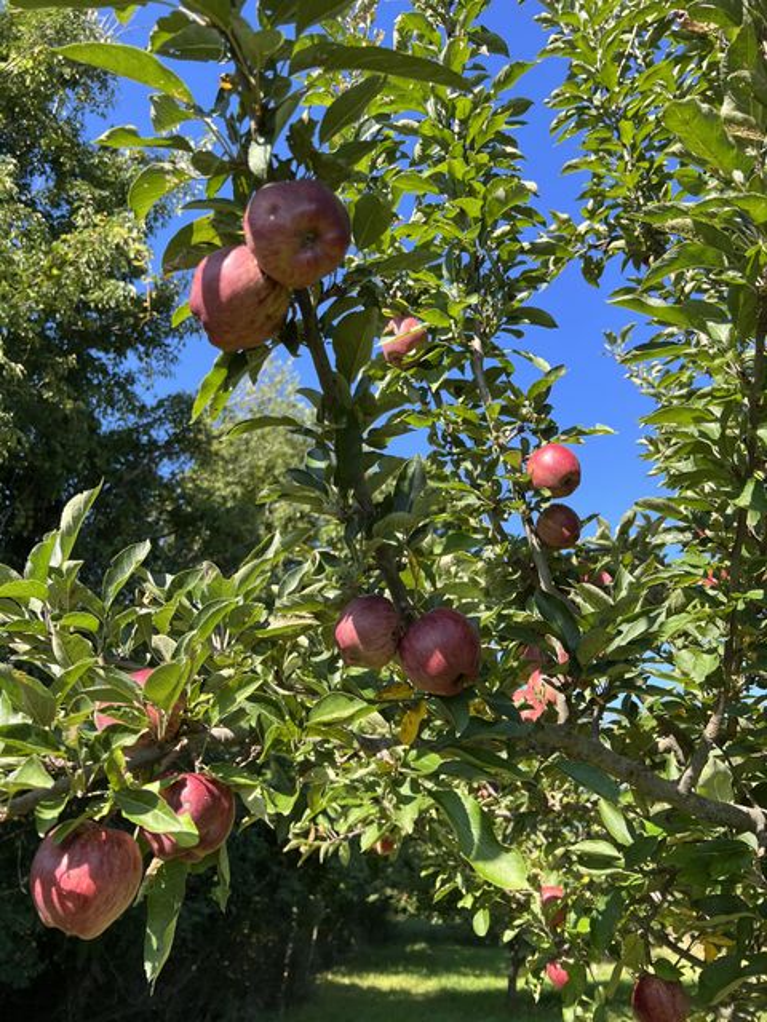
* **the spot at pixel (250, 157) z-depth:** 75.8 centimetres
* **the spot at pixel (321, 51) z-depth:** 75.6 centimetres
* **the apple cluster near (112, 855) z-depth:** 80.1 centimetres
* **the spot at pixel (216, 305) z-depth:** 76.3 centimetres
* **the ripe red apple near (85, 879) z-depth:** 78.8 centimetres
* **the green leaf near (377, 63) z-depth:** 75.0 centimetres
